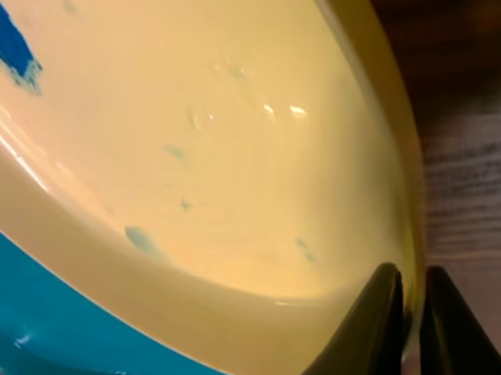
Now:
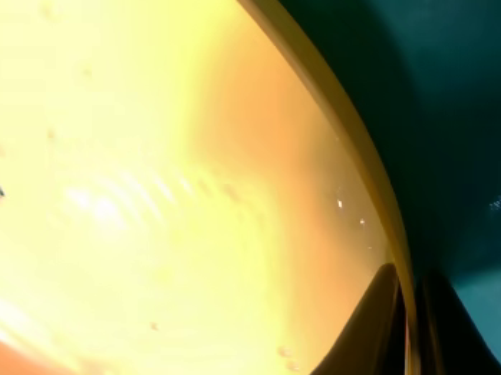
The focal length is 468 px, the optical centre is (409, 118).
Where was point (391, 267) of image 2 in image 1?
on the gripper
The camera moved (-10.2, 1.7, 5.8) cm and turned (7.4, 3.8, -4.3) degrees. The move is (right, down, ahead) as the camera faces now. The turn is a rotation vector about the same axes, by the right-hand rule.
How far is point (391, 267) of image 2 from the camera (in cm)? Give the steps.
Same point in image 1: it moves with the camera, so can't triangulate
Estimated depth ≈ 8.9 cm
